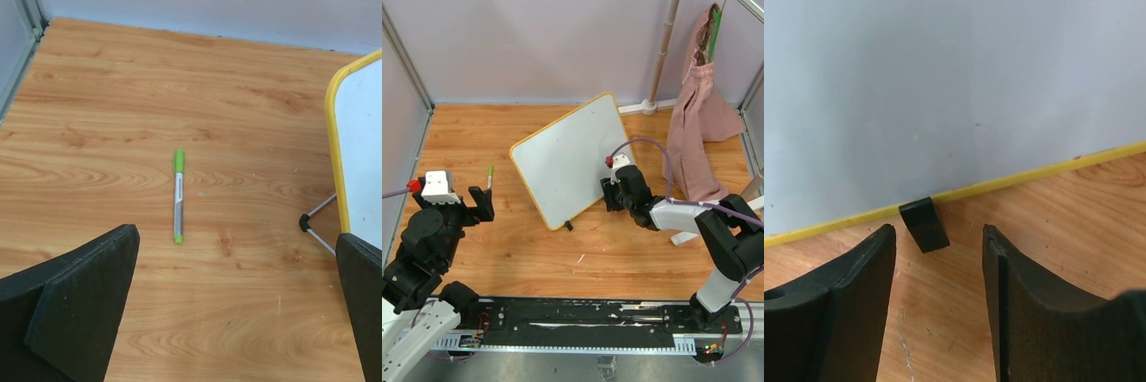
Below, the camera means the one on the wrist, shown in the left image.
Operator: What is the projected distance from the fingertips to the green marker located at (177, 196) along the approach direction?
a: 135 millimeters b: 89 millimeters c: 204 millimeters
Robot: c
Operator: The green marker located at (177, 196) sits on which side of the fingers, left or right?
a: right b: left
Robot: b
